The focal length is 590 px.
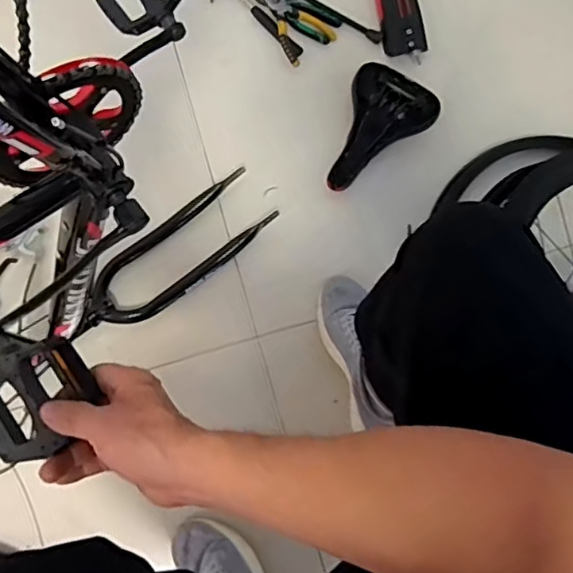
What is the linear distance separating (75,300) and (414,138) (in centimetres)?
62.7

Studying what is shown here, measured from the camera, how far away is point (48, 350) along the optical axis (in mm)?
487

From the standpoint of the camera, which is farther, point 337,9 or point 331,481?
point 337,9

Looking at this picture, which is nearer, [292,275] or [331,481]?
[331,481]

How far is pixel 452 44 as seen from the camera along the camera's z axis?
47.96 inches

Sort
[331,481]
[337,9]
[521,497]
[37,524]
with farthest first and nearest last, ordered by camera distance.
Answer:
1. [337,9]
2. [37,524]
3. [331,481]
4. [521,497]

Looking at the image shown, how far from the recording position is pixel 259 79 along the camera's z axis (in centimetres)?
104.7

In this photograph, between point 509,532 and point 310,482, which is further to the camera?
point 310,482

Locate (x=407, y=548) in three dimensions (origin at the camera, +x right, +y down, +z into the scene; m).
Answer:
(0.068, 0.148, 0.370)

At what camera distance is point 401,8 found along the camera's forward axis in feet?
3.448

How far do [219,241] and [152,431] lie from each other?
2.049 ft

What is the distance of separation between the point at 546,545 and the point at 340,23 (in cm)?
97.4

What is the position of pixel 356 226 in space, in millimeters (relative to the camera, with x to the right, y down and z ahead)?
(118, -108, 1019)

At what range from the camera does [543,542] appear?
0.321 meters

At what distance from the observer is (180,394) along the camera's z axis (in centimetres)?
104.8

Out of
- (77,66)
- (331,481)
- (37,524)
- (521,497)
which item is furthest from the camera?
(37,524)

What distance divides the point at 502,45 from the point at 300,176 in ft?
1.766

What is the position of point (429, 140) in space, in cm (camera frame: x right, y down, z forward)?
(25.0, -26.2, 103.4)

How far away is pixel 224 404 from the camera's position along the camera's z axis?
1.045 metres

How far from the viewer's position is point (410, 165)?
1.025m

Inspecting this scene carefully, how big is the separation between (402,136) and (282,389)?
1.546 feet

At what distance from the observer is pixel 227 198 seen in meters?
1.019

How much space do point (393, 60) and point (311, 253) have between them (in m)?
0.391
